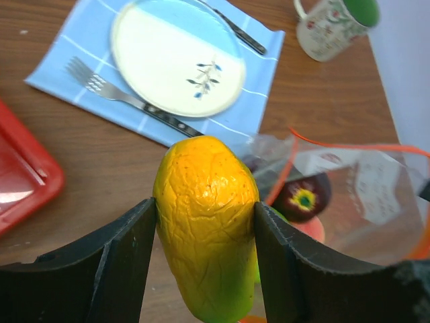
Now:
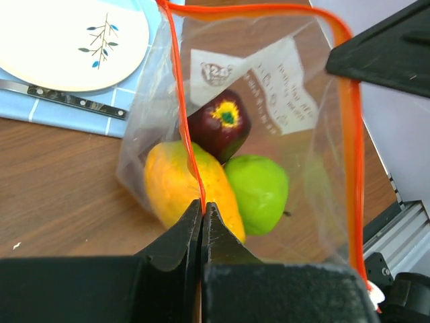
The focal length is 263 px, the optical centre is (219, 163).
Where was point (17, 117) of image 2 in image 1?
[129, 127]
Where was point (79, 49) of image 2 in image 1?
[187, 80]
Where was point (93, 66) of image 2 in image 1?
[196, 96]
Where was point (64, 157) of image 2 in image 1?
[155, 169]
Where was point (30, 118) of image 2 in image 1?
[139, 130]
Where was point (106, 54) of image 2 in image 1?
[208, 89]
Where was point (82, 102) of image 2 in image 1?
[181, 125]
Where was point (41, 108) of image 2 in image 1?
[149, 123]
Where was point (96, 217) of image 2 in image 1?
hidden
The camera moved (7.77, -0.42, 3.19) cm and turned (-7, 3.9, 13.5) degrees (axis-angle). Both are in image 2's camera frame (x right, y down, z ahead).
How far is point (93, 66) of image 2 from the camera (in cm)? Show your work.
Same point in image 1: (196, 96)
Lens distortion: small
With the camera's turn undone = (196, 96) rotated by (7, -3.9, -13.5) degrees = (157, 70)
Parallax in x = 157 - 93 = 64 px
Pixels from centre = 157 - 219 = -62 px
Depth = (focal length · move right - pixels from centre · move ahead) / parallax = (263 · 7.77 - (-62) · 3.19) / 64 = (2043.51 - (-197.78)) / 64 = 2241.29 / 64 = 35.0 cm
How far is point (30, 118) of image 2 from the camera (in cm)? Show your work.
Same point in image 1: (139, 130)
Lens distortion: small
With the camera's turn undone = (139, 130) rotated by (7, -3.9, -13.5) degrees = (108, 119)
Parallax in x = 108 - 30 = 78 px
Pixels from centre = 108 - 219 = -111 px
Depth = (focal length · move right - pixels from centre · move ahead) / parallax = (263 · 7.77 - (-111) · 3.19) / 78 = (2043.51 - (-354.09)) / 78 = 2397.6 / 78 = 30.7 cm
